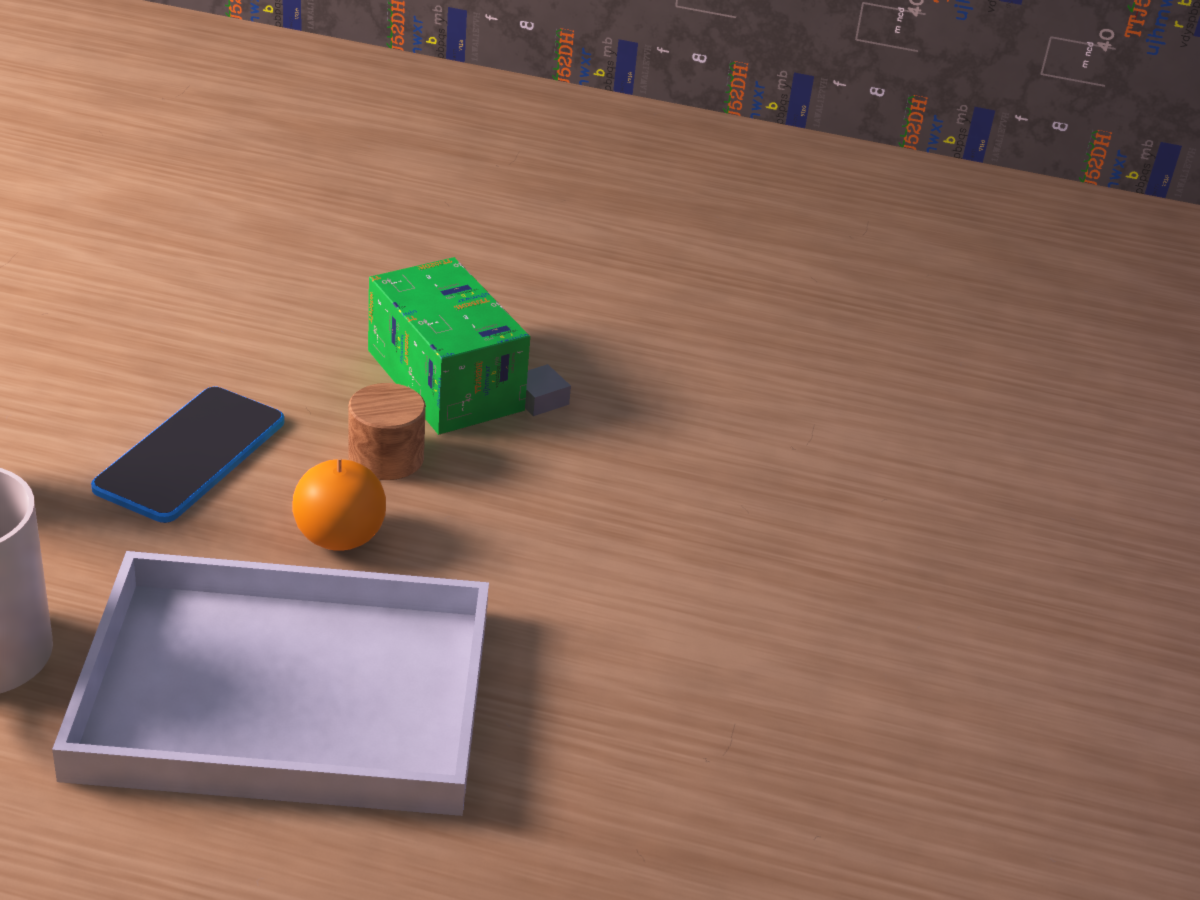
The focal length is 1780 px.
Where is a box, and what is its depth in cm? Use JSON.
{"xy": [448, 343], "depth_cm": 127.0}
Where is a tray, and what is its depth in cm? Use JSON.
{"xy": [279, 685], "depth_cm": 107.9}
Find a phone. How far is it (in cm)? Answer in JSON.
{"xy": [188, 454], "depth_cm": 124.0}
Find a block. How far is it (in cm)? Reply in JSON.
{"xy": [545, 390], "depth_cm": 132.3}
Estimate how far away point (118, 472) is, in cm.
121.8
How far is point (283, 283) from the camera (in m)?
1.438
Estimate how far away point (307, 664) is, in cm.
109.5
